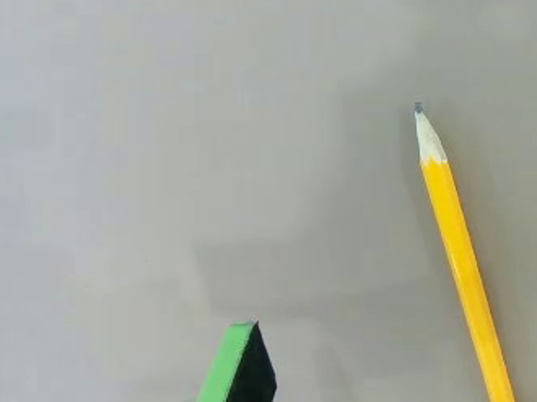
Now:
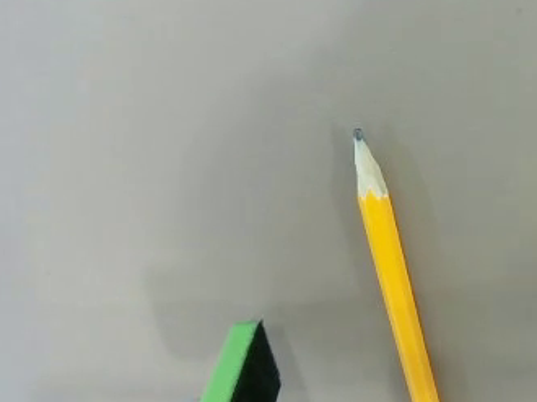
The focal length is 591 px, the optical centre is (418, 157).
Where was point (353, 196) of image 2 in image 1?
[418, 166]
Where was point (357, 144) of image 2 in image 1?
[417, 116]
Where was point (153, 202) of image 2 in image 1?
[240, 183]
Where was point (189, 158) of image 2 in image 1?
[272, 141]
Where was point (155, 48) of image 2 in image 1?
[239, 46]
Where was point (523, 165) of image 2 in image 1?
out of view
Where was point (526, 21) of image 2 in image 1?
out of view
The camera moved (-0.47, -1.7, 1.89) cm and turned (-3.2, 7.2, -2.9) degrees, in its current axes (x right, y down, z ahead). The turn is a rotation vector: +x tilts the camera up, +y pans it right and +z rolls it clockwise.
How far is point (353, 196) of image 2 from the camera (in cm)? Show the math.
In image 1: (418, 166)
Lens distortion: small
With the camera's turn undone = (418, 166) rotated by (3.2, -7.2, 2.9) degrees = (344, 131)
Disparity in y = 131 - 196 = -65 px
Pixels from centre = 131 - 157 = -26 px
Depth = (focal length × move down - pixels from centre × move ahead) / disparity = (591 × (-1.7) - (-26) × 1.89) / (-65) = (-1004.7 - (-49.14)) / (-65) = -955.56 / (-65) = 14.7 cm
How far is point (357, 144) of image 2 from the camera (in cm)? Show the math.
In image 1: (417, 116)
Lens distortion: small
With the camera's turn undone = (417, 116) rotated by (3.2, -7.2, 2.9) degrees = (345, 80)
Disparity in y = 80 - 144 = -64 px
Pixels from centre = 80 - 157 = -77 px
Depth = (focal length × move down - pixels from centre × move ahead) / disparity = (591 × (-1.7) - (-77) × 1.89) / (-64) = (-1004.7 - (-145.53)) / (-64) = -859.17 / (-64) = 13.4 cm
